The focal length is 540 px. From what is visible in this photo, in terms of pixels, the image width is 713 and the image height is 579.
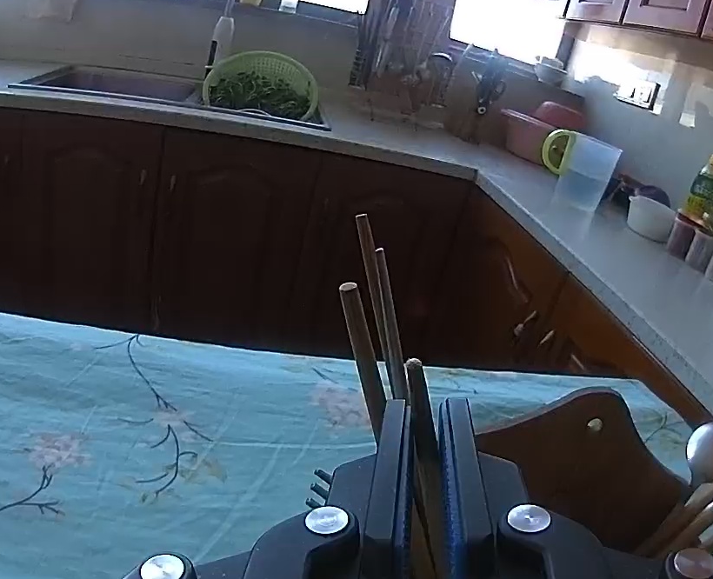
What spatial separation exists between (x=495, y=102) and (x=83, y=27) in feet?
5.067

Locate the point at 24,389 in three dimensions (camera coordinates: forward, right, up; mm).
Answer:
(378, -273, -81)

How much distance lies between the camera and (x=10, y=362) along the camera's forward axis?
39.9 centimetres

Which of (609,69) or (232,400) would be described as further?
(609,69)

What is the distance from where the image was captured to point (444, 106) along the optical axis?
1.801 meters

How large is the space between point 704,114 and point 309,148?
1.144 m

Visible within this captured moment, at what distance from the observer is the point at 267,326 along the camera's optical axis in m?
1.474

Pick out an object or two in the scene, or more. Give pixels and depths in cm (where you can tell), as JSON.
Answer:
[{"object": "brown chopstick", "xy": [418, 389]}, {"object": "turquoise floral cloth", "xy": [25, 469], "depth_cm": 31.4}, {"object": "green colander", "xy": [261, 87], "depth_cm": 147.7}, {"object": "dark wooden holder", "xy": [579, 469], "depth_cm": 21.5}]

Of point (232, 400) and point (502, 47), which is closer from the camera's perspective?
point (232, 400)

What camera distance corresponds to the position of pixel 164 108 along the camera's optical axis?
1184 mm

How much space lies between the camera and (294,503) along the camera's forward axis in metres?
0.359

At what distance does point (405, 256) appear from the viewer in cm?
143.2

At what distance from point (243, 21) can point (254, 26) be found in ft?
0.138

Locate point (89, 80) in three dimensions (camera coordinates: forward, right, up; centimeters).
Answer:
(156.4, -91.1, 68.5)

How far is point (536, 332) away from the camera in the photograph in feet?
3.078

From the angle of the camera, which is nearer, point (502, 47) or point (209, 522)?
point (209, 522)

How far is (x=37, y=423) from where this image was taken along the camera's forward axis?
354mm

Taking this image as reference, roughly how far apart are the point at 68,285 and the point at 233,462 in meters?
1.175
